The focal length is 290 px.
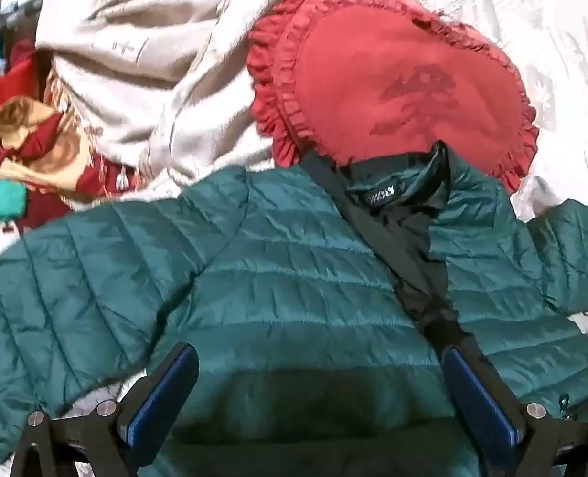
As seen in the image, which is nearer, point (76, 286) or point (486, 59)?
point (76, 286)

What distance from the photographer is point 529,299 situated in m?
0.267

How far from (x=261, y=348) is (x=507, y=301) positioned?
27.7 cm

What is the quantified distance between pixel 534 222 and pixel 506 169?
9.8 centimetres

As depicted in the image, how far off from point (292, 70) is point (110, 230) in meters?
0.262

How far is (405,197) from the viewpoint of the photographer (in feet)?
1.079

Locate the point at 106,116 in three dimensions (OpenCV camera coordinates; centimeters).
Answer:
(-33.0, -22.1, 40.7)

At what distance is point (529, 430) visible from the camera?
0.048 m

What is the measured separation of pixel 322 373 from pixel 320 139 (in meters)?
0.264

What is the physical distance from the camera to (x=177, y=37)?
359 millimetres

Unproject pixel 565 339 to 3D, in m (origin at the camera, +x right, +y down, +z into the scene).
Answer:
(0.278, 0.097, 0.193)

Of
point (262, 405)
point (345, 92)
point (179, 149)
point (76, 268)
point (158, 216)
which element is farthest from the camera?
point (179, 149)

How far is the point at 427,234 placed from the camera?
1.065 feet

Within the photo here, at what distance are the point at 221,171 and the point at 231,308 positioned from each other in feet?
0.602

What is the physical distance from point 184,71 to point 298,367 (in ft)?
1.486

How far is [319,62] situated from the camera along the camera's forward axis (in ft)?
0.991

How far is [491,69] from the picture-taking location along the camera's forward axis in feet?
0.943

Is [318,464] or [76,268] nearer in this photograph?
[318,464]

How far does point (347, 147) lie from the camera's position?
1.110ft

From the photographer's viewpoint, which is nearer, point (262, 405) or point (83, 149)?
point (262, 405)

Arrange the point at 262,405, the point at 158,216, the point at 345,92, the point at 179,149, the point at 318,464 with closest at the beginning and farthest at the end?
1. the point at 318,464
2. the point at 262,405
3. the point at 158,216
4. the point at 345,92
5. the point at 179,149

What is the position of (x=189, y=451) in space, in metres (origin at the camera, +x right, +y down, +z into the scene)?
(-0.062, 0.115, 0.125)

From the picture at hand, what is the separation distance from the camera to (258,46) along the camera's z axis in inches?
13.39
